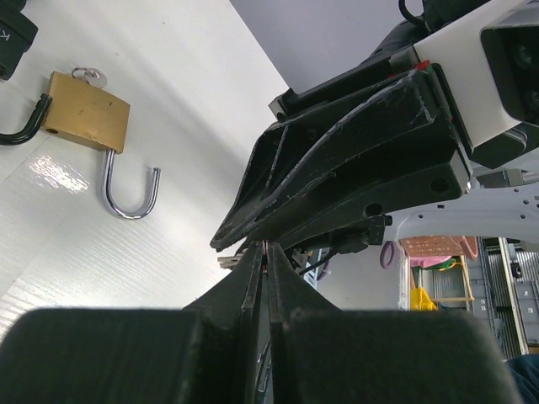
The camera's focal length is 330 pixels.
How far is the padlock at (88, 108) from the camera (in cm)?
29.6
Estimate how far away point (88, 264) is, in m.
0.272
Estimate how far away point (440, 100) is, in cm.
13.9
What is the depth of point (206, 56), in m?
0.446
